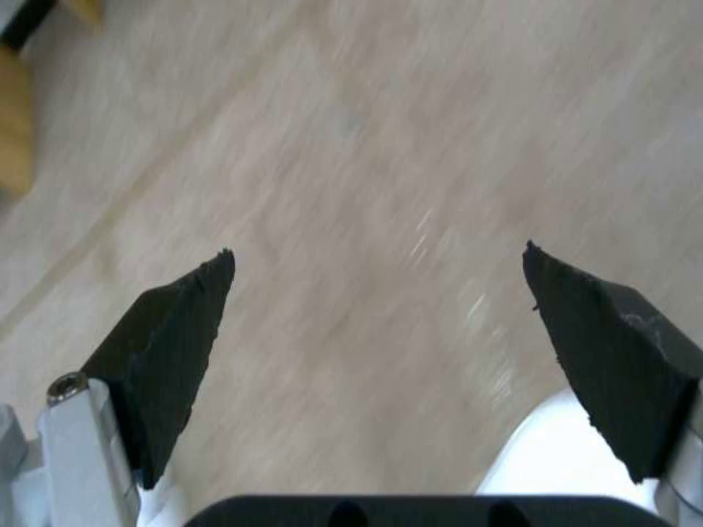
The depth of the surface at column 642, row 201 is 36 centimetres.
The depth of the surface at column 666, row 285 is 34 centimetres.
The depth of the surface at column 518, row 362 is 38 centimetres.
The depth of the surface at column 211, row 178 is 63 centimetres.
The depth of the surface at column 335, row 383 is 46 centimetres.
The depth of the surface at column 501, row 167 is 43 centimetres.
